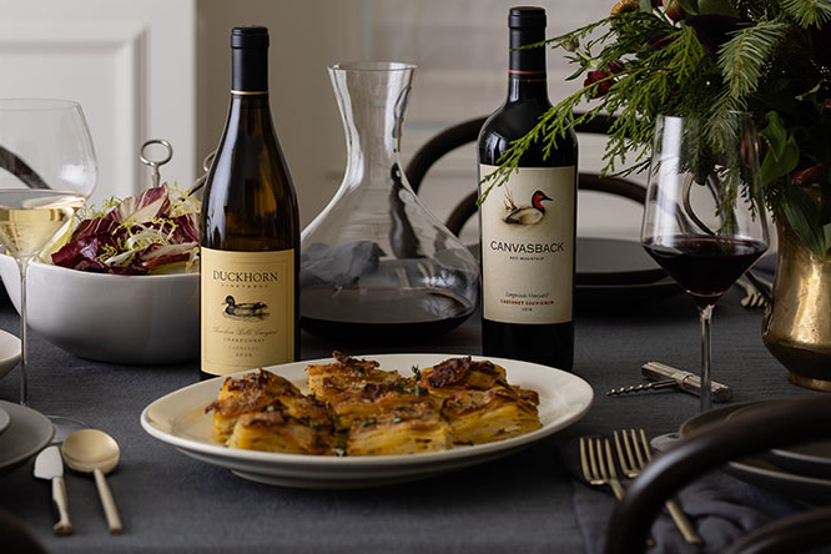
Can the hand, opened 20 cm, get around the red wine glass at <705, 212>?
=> yes
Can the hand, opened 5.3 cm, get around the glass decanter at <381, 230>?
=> no
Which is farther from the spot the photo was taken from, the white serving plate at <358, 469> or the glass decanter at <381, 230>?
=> the glass decanter
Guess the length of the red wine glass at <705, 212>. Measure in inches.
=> roughly 8.8 in
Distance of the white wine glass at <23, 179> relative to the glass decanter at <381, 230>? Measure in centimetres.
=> roughly 35.4 cm
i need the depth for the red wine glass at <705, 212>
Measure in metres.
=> roughly 1.562 m
